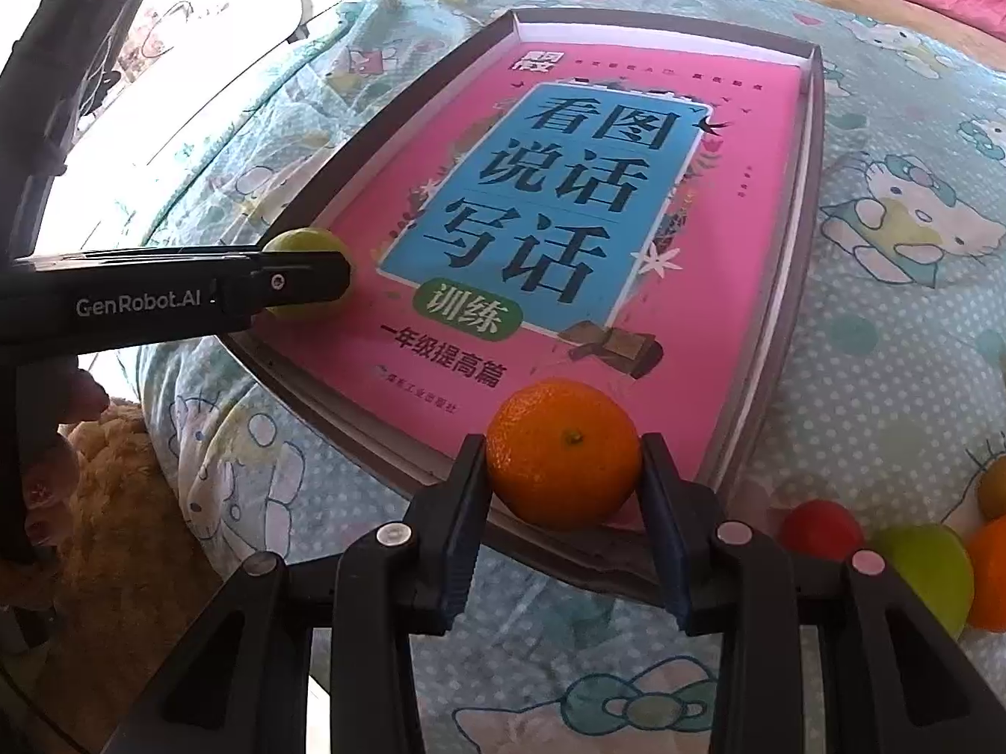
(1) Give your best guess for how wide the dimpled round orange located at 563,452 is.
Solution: 3.7 centimetres.
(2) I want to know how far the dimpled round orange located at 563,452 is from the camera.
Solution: 10.1 centimetres.
